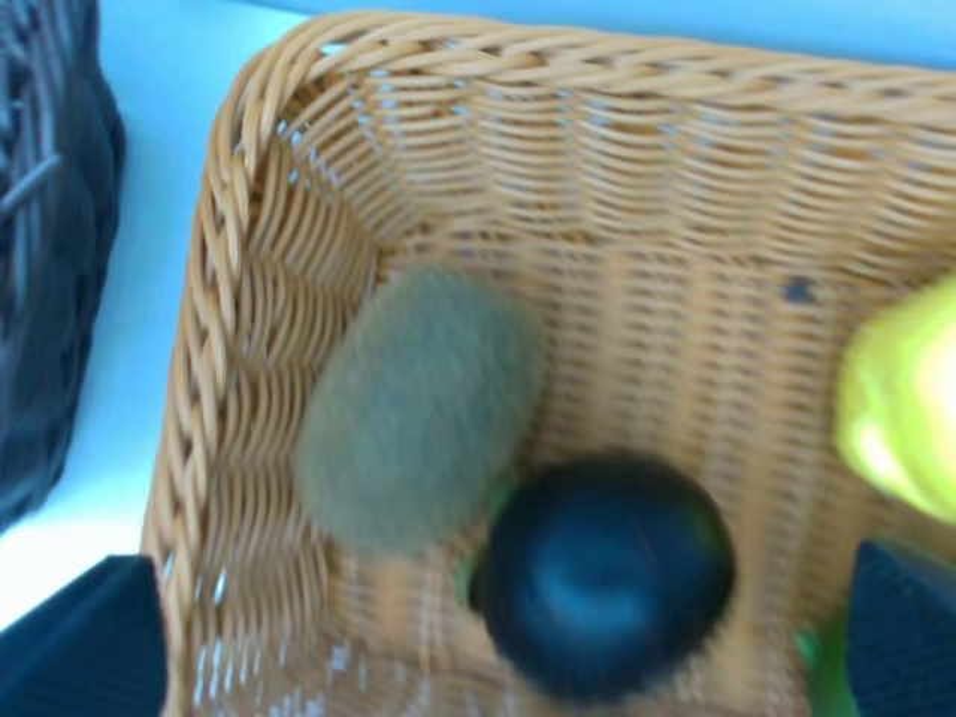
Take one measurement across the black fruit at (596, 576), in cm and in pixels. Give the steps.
True span ≈ 6.2 cm
Opposite edges: (512, 661), (692, 481)
Span in pixels = √((692 − 512)² + (661 − 481)²) = 255 px
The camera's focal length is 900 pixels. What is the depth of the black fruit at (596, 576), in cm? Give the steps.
Depth = focal length × true span ÷ span in pixels = 900 × 6.2 ÷ 255 = 21.9 cm
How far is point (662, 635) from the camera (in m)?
0.200
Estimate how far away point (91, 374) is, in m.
0.283
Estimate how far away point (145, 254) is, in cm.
28.6
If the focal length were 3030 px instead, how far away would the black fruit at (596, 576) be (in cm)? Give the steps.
Depth = focal length × true span ÷ span in pixels = 3030 × 6.2 ÷ 255 = 73.7 cm
